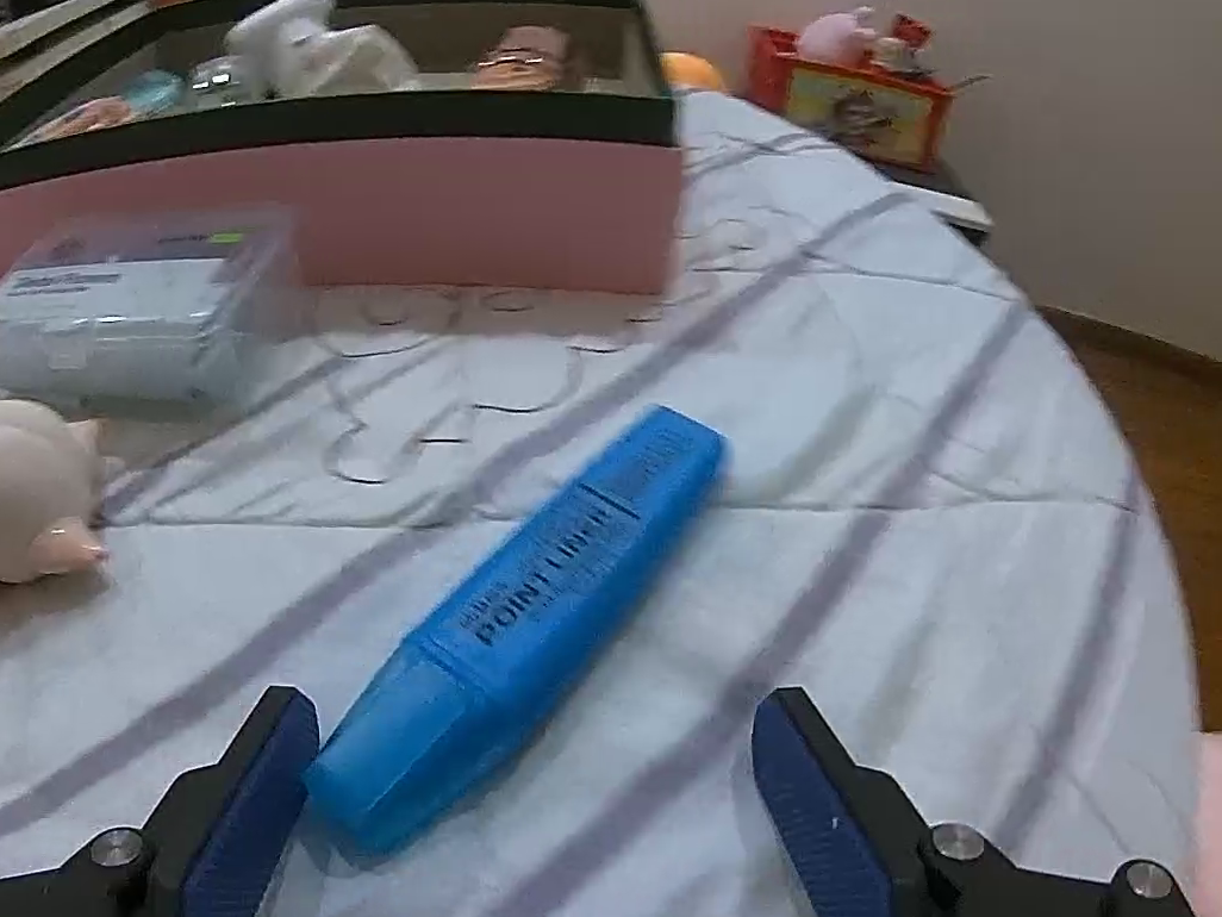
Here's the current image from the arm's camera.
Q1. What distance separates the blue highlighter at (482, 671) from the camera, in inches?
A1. roughly 4.2 inches

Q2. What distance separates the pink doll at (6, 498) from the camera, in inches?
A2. roughly 4.7 inches

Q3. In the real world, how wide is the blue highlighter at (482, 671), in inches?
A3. roughly 0.9 inches

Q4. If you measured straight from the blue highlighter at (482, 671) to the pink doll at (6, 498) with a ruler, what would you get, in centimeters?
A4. roughly 10.2 centimeters

